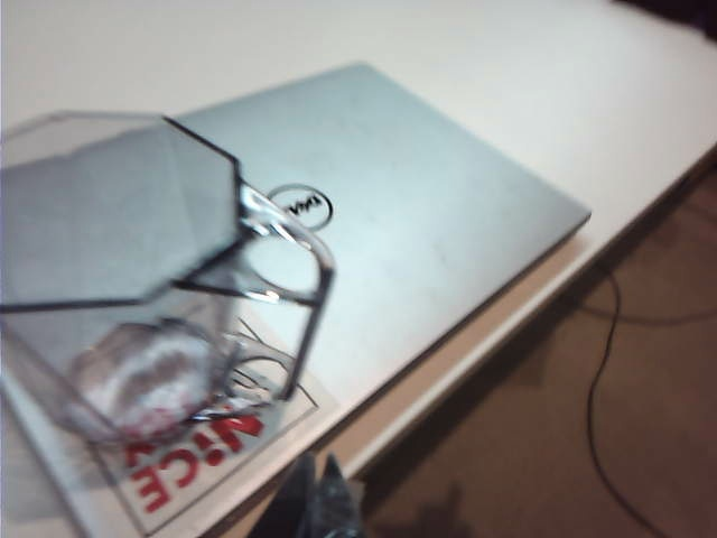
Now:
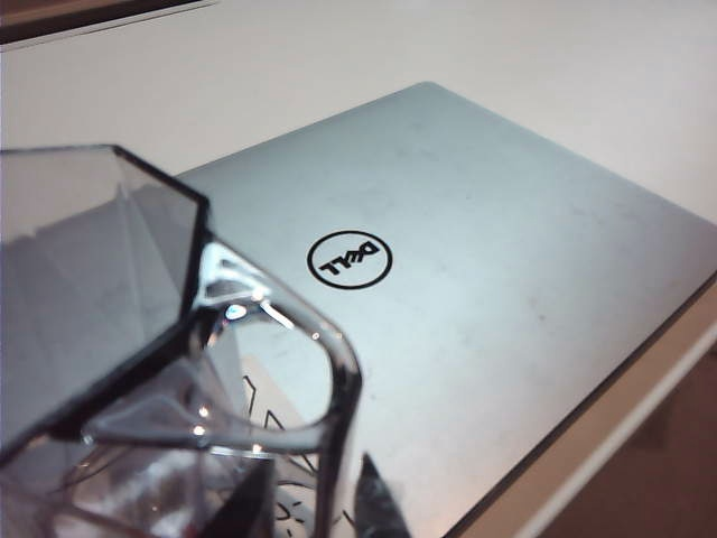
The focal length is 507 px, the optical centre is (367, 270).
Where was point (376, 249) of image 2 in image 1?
[320, 202]
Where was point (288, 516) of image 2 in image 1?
[256, 385]
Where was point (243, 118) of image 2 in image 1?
[196, 78]
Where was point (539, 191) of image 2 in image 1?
[448, 164]
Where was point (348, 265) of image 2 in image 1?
[298, 214]
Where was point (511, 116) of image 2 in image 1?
[432, 99]
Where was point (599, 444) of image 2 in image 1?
[475, 345]
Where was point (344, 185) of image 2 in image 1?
[292, 147]
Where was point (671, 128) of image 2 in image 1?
[556, 121]
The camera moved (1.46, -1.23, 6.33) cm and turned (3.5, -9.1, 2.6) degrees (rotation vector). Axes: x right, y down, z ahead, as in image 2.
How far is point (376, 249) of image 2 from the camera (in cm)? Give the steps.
In image 1: (320, 202)
Lens distortion: small
Without the rotation = (320, 202) rotated by (-3.5, 9.1, -2.6) degrees = (398, 234)
Parallax in x = 398 - 376 = 22 px
Pixels from centre = 398 - 367 = 31 px
Depth = (focal length * move right - pixels from centre * move ahead) / parallax = (507 * 1.46 - 31 * 6.33) / 22 = (740.22 - 196.23) / 22 = 543.99 / 22 = 24.7 cm
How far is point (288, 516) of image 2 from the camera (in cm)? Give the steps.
In image 1: (256, 385)
Lens distortion: small
Without the rotation = (256, 385) rotated by (-3.5, 9.1, -2.6) degrees = (343, 418)
Parallax in y = 418 - 516 = -98 px
Pixels from centre = 418 - 270 = 148 px
Depth = (focal length * move down - pixels from centre * move ahead) / parallax = (507 * (-1.23) - 148 * 6.33) / (-98) = (-623.61 - 936.84) / (-98) = -1560.45 / (-98) = 15.9 cm
